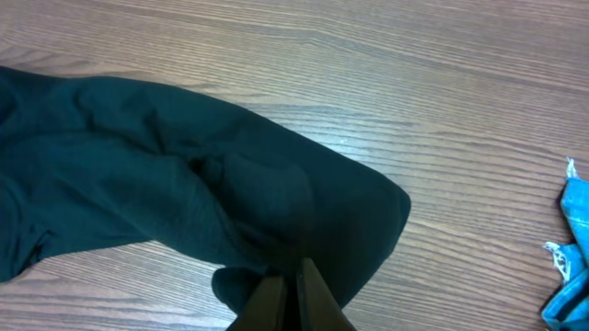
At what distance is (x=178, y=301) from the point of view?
357 mm

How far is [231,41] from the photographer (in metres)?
0.408

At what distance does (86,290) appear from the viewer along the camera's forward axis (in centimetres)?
36.4

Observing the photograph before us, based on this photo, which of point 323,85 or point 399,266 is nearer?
point 399,266

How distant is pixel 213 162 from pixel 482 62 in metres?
0.367

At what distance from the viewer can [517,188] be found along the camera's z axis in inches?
14.06

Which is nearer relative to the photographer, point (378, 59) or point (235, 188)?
point (235, 188)

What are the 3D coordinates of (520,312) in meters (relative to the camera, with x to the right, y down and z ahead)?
(0.259, 0.168, 0.335)

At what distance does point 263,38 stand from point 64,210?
0.333 m

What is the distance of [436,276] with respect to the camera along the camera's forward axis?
0.346 meters

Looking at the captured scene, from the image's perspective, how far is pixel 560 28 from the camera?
38.7 centimetres

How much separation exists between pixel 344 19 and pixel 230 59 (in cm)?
16.4

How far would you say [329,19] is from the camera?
40.6cm

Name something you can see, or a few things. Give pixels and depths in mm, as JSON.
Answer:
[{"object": "bright blue cloth", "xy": [572, 248], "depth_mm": 335}]

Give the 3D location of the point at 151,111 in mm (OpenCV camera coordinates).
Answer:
(-180, -67, 381)

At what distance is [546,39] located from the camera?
386mm

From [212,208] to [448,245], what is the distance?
0.280 metres
